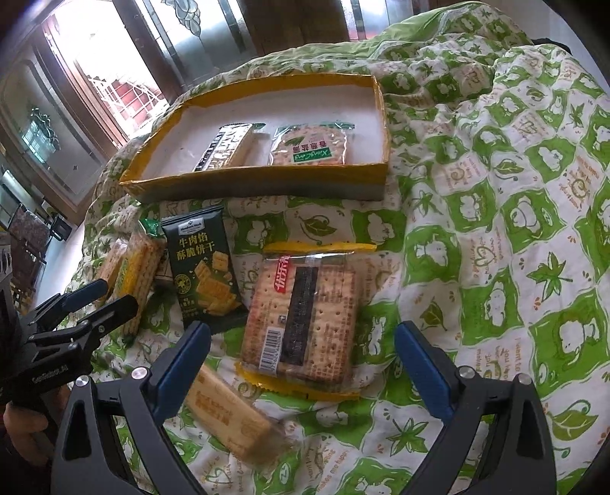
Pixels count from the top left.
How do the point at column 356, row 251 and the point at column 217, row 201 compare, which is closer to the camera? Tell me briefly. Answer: the point at column 356, row 251
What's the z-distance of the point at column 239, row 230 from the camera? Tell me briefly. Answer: 18.8 cm or so.
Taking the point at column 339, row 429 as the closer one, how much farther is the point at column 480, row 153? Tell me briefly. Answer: About 3.0 cm further away.
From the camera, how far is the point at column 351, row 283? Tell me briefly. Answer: Estimated at 13.1 cm.
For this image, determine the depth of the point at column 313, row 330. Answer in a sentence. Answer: The camera is 12.7 cm from the point at column 313, row 330.
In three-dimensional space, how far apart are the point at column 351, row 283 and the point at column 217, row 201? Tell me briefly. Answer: Somewhere around 13.7 cm.
